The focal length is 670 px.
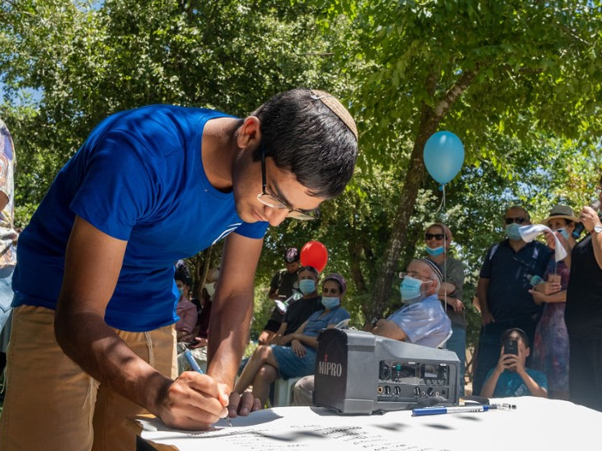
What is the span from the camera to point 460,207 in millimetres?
17479

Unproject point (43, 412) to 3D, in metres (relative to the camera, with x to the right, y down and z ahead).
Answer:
(-0.65, 0.48, 1.72)

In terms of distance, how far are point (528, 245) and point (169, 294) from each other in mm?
4357

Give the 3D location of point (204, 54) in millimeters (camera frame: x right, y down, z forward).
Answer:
(-1808, -3224, 12712)

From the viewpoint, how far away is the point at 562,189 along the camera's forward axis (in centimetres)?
1906

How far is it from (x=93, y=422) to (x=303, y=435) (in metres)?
0.83

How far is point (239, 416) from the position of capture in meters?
1.74

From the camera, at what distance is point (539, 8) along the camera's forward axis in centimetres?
754

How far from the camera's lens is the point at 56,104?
43.9 ft

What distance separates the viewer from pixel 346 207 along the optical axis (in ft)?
50.1

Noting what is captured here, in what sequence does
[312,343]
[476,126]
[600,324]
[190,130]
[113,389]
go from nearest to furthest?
[113,389] → [190,130] → [600,324] → [312,343] → [476,126]

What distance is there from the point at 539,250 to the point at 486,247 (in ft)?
34.9

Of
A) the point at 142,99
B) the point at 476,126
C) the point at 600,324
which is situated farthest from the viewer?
the point at 142,99

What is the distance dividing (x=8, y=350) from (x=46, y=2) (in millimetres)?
11723

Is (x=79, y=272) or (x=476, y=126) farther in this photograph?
(x=476, y=126)

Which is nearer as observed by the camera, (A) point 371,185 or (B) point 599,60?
(B) point 599,60

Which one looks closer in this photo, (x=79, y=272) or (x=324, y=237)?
(x=79, y=272)

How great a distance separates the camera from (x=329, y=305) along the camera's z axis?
6.89m

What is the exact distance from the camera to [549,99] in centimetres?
911

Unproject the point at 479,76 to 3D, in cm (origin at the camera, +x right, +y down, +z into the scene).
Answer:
(194, -162, 729)

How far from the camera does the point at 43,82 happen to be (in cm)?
1319

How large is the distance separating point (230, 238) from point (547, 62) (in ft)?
19.3

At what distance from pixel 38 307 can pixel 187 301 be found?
6492 millimetres
